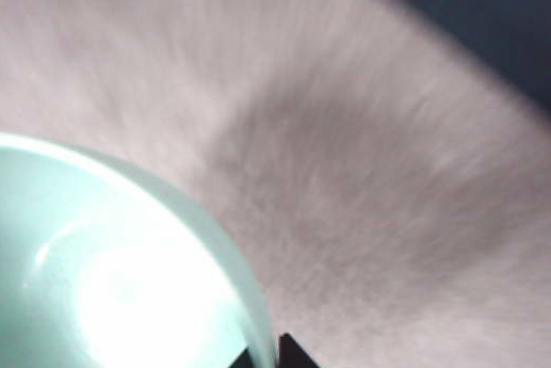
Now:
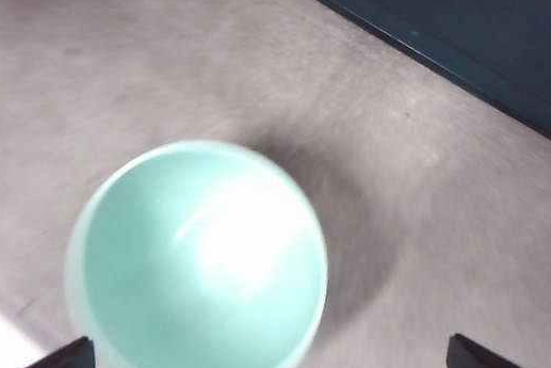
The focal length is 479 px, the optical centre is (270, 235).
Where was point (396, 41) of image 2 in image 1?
[414, 6]
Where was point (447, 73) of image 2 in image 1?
[472, 55]
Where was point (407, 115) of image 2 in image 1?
[417, 104]
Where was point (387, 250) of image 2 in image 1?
[376, 262]
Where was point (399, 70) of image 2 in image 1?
[412, 45]
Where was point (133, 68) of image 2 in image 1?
[81, 12]
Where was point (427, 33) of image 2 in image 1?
[454, 0]
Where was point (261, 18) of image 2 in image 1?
out of view
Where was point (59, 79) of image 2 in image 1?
out of view
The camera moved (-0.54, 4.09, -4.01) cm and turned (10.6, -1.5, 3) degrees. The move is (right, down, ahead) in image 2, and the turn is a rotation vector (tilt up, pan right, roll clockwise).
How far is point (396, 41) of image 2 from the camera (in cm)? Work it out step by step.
Same point in image 1: (414, 6)
Lens distortion: small
With the camera's turn undone = (414, 6) rotated by (-10.6, 1.5, -3) degrees = (408, 99)
Parallax in y = 99 - 41 = 58 px
Pixels from centre = 99 - 235 = -136 px
Depth = (focal length * move down - pixels from centre * move ahead) / parallax = (479 * 4.09 - (-136) * (-4.01)) / 58 = (1959.11 - 545.36) / 58 = 1413.75 / 58 = 24.4 cm
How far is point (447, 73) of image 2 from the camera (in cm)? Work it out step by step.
Same point in image 1: (472, 55)
Lens distortion: small
With the camera's turn undone = (472, 55) rotated by (-10.6, 1.5, -3) degrees = (469, 139)
Parallax in y = 139 - 73 = 66 px
Pixels from centre = 139 - 235 = -96 px
Depth = (focal length * move down - pixels from centre * move ahead) / parallax = (479 * 4.09 - (-96) * (-4.01)) / 66 = (1959.11 - 384.96) / 66 = 1574.15 / 66 = 23.9 cm
